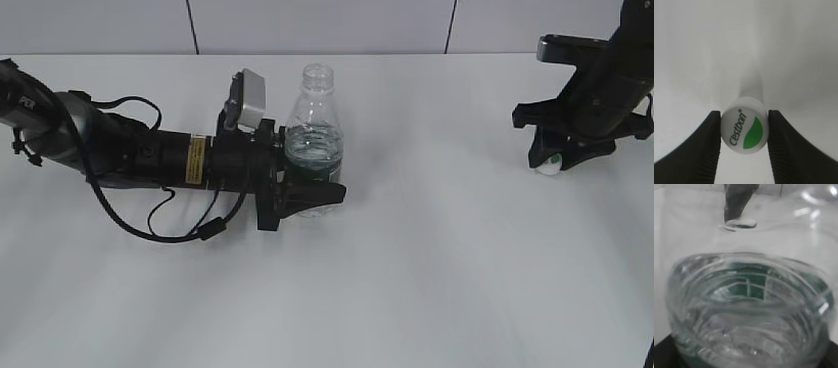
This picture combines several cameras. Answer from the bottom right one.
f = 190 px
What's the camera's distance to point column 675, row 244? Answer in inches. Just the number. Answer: 12.0
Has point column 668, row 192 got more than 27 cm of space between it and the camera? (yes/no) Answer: yes
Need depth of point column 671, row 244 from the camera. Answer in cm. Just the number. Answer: 30.4
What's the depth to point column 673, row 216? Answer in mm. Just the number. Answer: 407
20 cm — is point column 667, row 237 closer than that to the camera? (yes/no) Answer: no
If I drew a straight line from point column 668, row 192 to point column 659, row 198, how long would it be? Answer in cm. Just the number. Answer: 6.1
